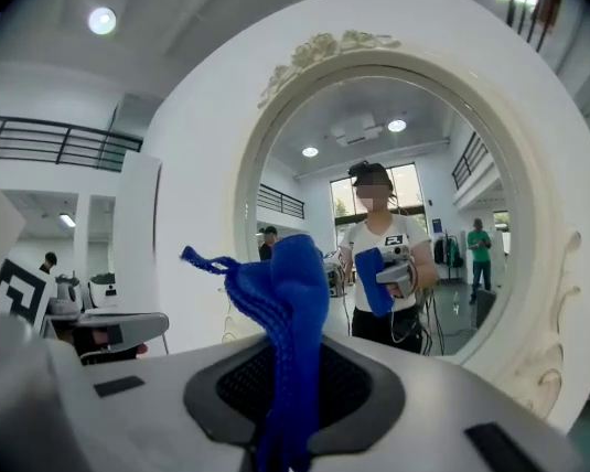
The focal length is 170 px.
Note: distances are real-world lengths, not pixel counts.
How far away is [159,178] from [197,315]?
97.6 cm

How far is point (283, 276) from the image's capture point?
93 mm

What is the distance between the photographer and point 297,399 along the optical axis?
62mm

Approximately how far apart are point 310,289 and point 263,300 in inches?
1.13

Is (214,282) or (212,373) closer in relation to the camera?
(212,373)

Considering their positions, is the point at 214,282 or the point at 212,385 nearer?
the point at 212,385

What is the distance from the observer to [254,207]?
14.40 inches

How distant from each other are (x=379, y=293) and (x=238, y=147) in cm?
43.2

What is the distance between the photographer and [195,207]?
0.444 metres

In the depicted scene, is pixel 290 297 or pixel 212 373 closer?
pixel 212 373

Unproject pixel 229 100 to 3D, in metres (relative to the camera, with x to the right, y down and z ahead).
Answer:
(-0.193, -0.399, 0.403)

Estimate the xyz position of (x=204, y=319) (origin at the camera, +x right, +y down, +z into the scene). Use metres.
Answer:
(-0.255, 0.229, 0.402)

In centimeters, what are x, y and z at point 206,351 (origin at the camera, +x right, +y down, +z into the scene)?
(-4.3, 5.4, 6.4)

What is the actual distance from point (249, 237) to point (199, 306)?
276 mm

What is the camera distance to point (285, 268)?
0.094 meters

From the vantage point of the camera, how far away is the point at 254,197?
0.365m

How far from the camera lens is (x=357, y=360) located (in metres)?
0.058

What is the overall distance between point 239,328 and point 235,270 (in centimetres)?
26.6

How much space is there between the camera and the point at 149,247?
0.823m

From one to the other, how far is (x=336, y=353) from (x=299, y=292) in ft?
0.118

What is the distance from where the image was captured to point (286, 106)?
1.023ft

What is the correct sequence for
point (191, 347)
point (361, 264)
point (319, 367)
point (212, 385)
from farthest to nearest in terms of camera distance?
point (191, 347) → point (361, 264) → point (319, 367) → point (212, 385)

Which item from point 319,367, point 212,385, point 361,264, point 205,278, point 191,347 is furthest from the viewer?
point 191,347
